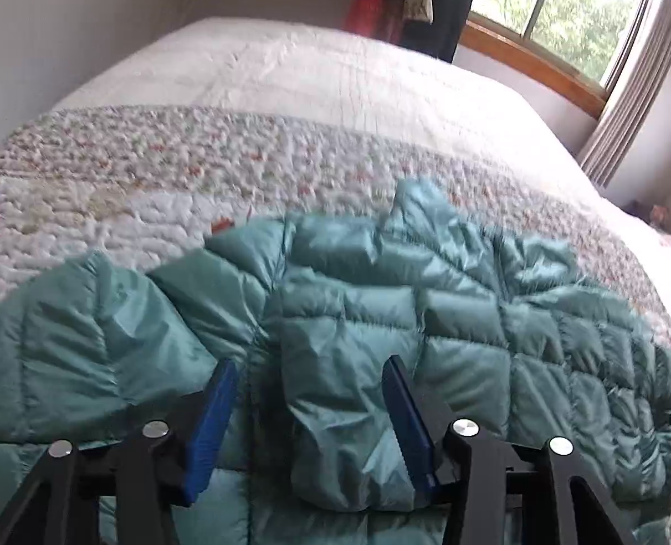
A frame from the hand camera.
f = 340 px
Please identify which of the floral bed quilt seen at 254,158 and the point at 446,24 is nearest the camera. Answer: The floral bed quilt seen at 254,158.
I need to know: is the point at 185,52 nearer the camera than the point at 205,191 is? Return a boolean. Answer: False
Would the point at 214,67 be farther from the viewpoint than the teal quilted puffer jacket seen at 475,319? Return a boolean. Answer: True
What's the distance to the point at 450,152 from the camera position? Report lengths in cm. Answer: 41.0 cm.
